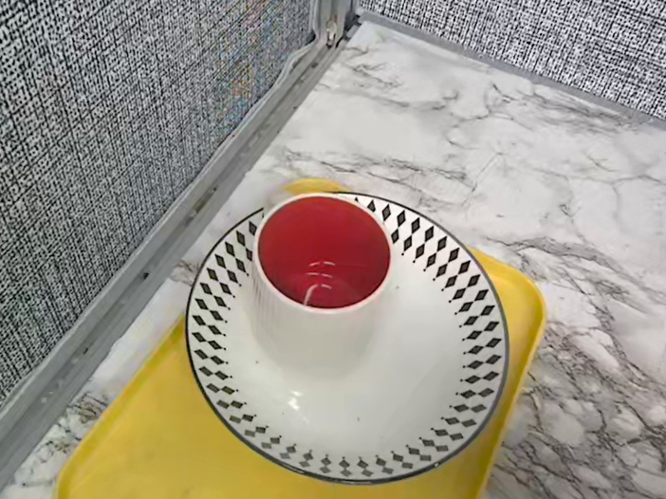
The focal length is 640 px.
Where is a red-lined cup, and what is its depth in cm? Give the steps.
Pixel: (323, 244)
Opposite edges: (296, 368), (338, 197)
Span in pixels = √((338 − 296)² + (368 − 197)²) = 176 px
Actual span ≈ 10.0 cm
Distance from the camera = focal length × actual span / span in pixels = 640 × 10.0 / 176 = 36.4 cm
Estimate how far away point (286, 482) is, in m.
0.375
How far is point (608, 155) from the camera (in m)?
0.554
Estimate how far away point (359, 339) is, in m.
0.373
